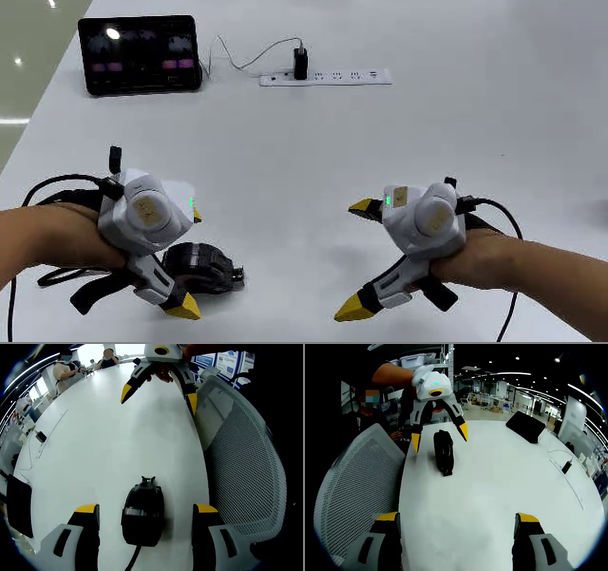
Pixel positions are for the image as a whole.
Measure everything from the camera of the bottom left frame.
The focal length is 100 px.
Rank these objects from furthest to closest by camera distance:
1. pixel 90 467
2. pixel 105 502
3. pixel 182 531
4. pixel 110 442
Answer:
pixel 110 442, pixel 90 467, pixel 105 502, pixel 182 531

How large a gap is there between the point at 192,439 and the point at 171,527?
0.693ft

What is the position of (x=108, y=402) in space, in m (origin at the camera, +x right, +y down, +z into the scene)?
(-0.167, -0.236, 0.341)

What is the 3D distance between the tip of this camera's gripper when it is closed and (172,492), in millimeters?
80

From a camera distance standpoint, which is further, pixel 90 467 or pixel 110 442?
pixel 110 442

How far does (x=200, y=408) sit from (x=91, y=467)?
37.1 cm

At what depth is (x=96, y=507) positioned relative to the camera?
91 millimetres

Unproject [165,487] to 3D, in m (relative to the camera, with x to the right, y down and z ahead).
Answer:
(0.032, 0.056, 0.189)

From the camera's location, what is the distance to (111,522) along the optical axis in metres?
0.16

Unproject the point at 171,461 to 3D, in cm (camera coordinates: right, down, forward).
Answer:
(4.6, 0.4, 21.4)

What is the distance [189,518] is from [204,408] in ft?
1.04

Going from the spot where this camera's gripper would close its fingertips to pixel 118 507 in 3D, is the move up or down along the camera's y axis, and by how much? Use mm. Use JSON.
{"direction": "down", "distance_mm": 34}

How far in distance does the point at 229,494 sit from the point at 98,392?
67.8 centimetres

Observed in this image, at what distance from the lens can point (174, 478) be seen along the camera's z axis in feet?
0.65

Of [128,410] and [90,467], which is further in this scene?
[128,410]

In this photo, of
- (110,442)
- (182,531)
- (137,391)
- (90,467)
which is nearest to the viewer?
(182,531)

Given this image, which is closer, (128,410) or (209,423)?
(209,423)

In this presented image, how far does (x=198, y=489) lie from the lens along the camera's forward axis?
184 mm

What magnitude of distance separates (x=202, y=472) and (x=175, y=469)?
0.210 feet

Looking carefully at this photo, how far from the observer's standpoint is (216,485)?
0.20 metres

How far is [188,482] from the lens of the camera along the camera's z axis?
192 mm

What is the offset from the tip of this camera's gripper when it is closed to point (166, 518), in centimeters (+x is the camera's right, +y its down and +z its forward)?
(2.7, 5.2, 4.5)

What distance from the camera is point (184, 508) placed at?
168mm

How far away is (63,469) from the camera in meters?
0.21

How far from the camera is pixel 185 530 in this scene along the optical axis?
0.15m

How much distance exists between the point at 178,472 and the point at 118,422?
0.22m

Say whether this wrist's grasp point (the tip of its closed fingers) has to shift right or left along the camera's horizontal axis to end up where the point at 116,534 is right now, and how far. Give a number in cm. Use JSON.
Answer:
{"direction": "left", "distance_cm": 6.8}
